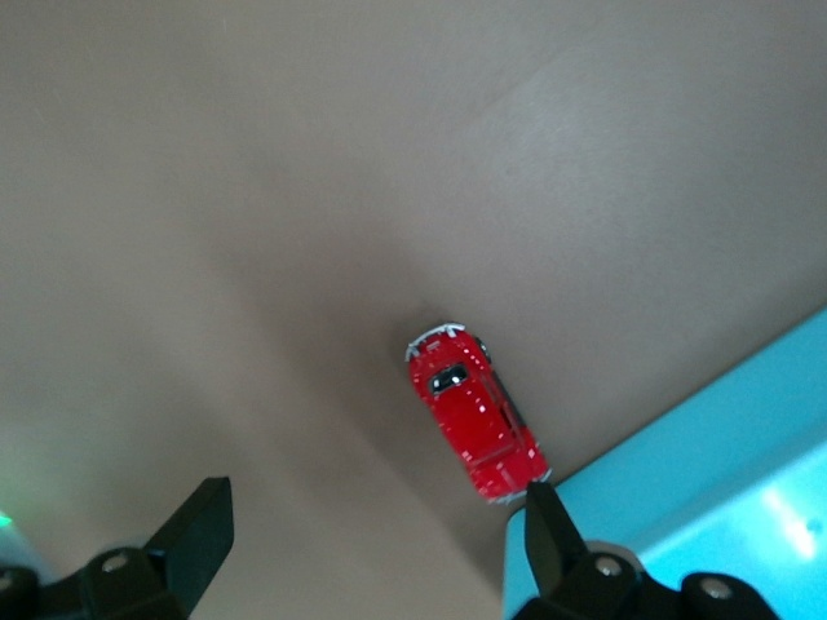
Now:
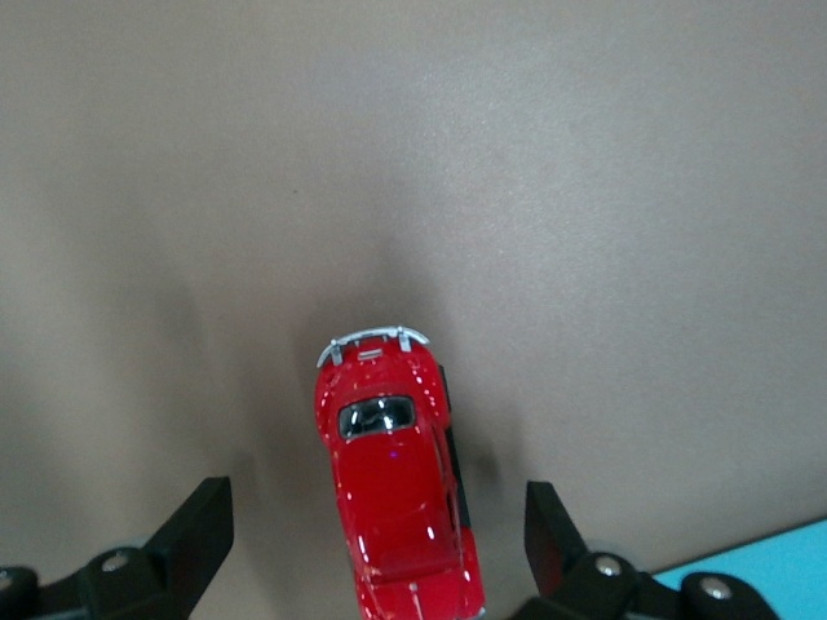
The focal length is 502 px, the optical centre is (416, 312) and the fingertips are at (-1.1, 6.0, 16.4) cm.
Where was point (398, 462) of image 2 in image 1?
[468, 400]
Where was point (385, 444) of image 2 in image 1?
[458, 393]
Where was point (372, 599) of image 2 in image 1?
[478, 477]
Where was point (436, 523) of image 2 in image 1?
[500, 429]
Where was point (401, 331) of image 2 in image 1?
[446, 326]
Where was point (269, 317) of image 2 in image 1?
[369, 341]
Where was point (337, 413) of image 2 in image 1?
[426, 383]
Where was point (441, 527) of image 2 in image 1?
[503, 430]
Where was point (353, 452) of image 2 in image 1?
[442, 402]
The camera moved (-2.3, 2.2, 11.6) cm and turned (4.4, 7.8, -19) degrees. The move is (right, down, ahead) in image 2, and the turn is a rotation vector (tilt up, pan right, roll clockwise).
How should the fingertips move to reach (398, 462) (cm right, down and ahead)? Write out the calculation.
In image 1: (468, 400)
Lens distortion: small
Without the rotation = (468, 400) rotated by (-4.4, -7.8, 19) degrees = (363, 441)
Disparity in x = 363 - 398 = -35 px
Pixels from centre = 363 - 416 = -53 px
Depth = (focal length × move right - pixels from centre × move ahead) / disparity = (502 × (-2.3) - (-53) × 11.6) / (-35) = (-1154.6 - (-614.8)) / (-35) = -539.8 / (-35) = 15.4 cm
Right of the camera = (x - centre x) × depth / focal length = (398 - 416) × 15.4 / 502 = -0.6 cm
Down from the camera = (y - centre y) × depth / focal length = (462 - 312) × 15.4 / 502 = 4.6 cm
Offset = (right, down, depth) - fingertips = (-0.6, 4.6, 15.4) - (-1.1, 6.0, 16.4) = (0.5, -1.4, -1.0) cm
Between the fingers? maybe
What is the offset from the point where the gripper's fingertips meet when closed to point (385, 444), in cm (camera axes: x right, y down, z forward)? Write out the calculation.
In image 1: (458, 393)
Lens distortion: small
Without the rotation = (458, 393) rotated by (-4.4, -7.8, 19) degrees = (355, 431)
Disparity in x = 355 - 385 = -30 px
Pixels from centre = 355 - 416 = -61 px
Depth = (focal length × move right - pixels from centre × move ahead) / disparity = (502 × (-2.3) - (-61) × 11.6) / (-30) = (-1154.6 - (-707.6)) / (-30) = -447 / (-30) = 14.9 cm
Right of the camera = (x - centre x) × depth / focal length = (385 - 416) × 14.9 / 502 = -0.9 cm
Down from the camera = (y - centre y) × depth / focal length = (444 - 312) × 14.9 / 502 = 3.9 cm
Offset = (right, down, depth) - fingertips = (-0.9, 3.9, 14.9) - (-1.1, 6.0, 16.4) = (0.2, -2.1, -1.5) cm
Between the fingers? no
